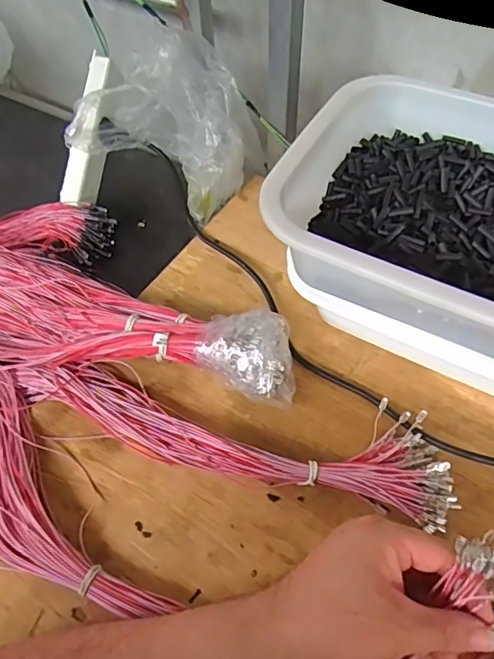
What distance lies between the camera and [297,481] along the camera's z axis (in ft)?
1.343

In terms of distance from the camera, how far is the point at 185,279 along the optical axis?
1.766ft

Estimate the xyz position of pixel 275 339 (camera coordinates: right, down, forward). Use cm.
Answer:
(2.5, 0.8, 43.3)

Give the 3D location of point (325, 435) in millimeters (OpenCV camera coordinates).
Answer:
(68, 92, 437)

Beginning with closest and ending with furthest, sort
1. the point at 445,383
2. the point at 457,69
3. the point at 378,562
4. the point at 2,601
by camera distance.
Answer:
the point at 378,562 < the point at 2,601 < the point at 445,383 < the point at 457,69

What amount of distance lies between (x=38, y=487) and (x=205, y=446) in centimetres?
14.3

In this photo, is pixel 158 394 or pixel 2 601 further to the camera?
pixel 158 394

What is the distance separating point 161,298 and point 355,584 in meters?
0.337

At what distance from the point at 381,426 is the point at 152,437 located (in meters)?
0.194

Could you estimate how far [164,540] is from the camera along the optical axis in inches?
15.64

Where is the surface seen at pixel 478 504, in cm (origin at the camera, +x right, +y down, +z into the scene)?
(18.3, 13.9, 40.1)

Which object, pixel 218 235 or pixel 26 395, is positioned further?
pixel 218 235

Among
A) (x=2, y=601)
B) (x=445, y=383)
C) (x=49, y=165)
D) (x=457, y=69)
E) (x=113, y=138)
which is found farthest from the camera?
(x=49, y=165)

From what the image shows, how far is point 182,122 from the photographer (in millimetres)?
577

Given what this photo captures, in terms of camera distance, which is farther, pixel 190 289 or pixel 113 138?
pixel 113 138

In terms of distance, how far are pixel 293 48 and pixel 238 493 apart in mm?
422

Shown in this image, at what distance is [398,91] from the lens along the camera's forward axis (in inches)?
18.02

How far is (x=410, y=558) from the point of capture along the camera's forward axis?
313mm

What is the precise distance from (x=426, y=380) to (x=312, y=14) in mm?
413

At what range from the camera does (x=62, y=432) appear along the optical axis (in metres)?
0.456

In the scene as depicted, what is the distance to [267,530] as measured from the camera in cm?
39.7

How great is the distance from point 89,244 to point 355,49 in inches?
14.90

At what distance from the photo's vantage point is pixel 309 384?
46.6 centimetres
